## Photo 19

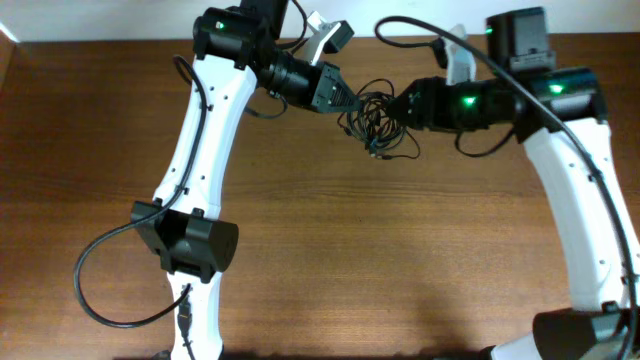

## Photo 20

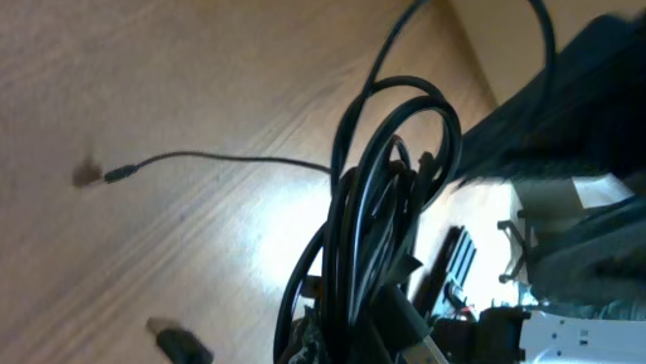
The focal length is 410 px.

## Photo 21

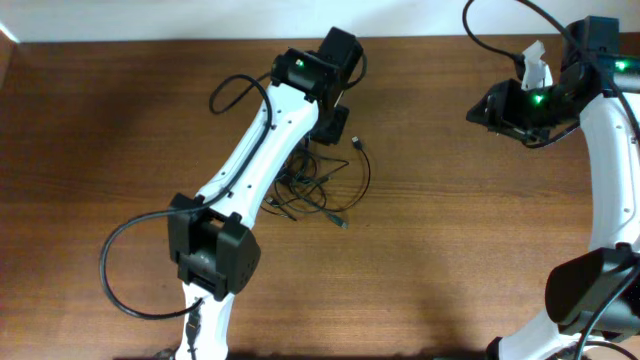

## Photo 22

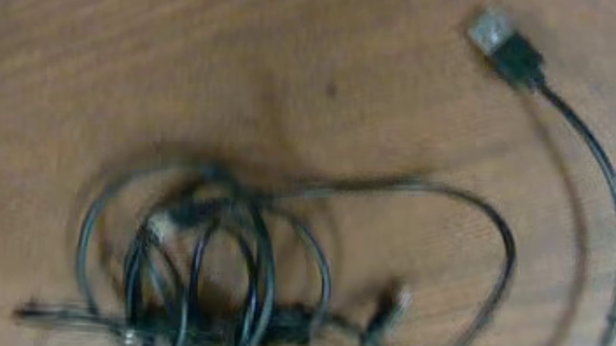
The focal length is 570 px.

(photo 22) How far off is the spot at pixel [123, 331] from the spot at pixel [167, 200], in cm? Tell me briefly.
About 6.8 centimetres, straight-line.
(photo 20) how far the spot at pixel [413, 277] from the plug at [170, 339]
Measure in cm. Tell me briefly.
About 35.7 centimetres, straight-line.
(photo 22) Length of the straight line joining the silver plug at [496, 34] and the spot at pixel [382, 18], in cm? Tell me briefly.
Around 4.4 centimetres.
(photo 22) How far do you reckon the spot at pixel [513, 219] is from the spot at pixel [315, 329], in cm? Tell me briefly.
approx 9.6 centimetres
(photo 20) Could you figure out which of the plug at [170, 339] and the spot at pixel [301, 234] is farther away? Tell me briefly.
The spot at pixel [301, 234] is more distant.
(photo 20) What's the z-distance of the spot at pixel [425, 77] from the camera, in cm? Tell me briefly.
The depth is 69.1 centimetres.
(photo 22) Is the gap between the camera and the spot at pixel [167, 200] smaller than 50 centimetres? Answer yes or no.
Yes
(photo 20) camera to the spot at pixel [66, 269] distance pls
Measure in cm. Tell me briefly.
Somewhere near 31.1 centimetres.
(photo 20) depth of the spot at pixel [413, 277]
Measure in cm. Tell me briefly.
It's roughly 59.3 centimetres from the lens.
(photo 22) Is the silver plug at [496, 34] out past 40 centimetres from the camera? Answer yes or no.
No
